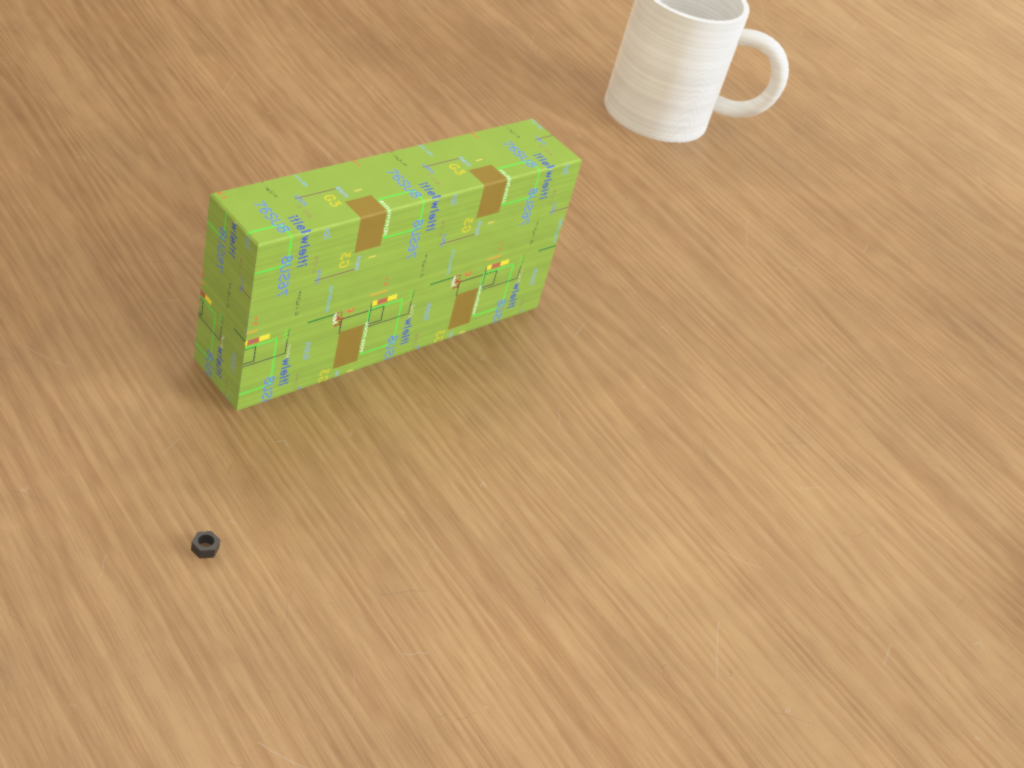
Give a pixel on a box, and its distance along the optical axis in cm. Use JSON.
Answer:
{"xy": [377, 257], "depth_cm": 58.3}

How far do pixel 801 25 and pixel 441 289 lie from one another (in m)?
0.523

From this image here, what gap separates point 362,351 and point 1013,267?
435 millimetres

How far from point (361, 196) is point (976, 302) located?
403mm

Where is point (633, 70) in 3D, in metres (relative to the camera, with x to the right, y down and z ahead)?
(0.074, -0.192, 0.831)

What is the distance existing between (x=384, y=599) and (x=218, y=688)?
3.00 inches

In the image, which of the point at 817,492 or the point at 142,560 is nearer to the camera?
the point at 142,560

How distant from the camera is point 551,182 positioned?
0.630 metres

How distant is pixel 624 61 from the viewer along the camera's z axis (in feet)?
2.746

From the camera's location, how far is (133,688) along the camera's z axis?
47.8cm

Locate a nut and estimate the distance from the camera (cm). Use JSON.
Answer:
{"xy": [208, 539], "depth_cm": 53.1}

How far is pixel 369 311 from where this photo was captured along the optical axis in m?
0.604

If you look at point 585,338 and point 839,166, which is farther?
point 839,166

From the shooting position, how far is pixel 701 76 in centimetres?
82.2

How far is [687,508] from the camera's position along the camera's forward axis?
60.9cm

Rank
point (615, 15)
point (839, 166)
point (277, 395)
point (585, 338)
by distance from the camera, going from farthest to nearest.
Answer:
1. point (615, 15)
2. point (839, 166)
3. point (585, 338)
4. point (277, 395)

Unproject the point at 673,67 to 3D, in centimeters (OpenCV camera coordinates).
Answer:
(9.7, -19.0, 81.6)

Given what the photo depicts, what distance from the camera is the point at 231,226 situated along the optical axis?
0.543 m

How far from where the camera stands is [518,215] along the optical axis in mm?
630
